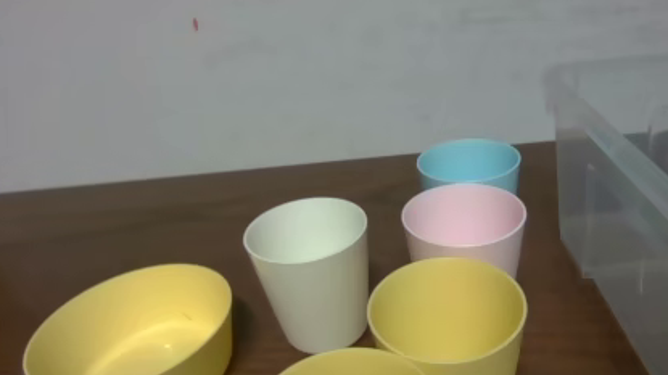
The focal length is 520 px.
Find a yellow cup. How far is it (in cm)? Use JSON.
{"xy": [448, 303], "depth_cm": 29.3}
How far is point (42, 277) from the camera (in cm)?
46.0
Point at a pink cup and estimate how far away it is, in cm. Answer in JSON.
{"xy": [462, 218], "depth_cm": 35.6}
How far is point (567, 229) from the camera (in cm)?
41.6
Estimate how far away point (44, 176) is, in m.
0.619
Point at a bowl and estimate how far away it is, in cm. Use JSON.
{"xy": [134, 340], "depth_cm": 37.0}
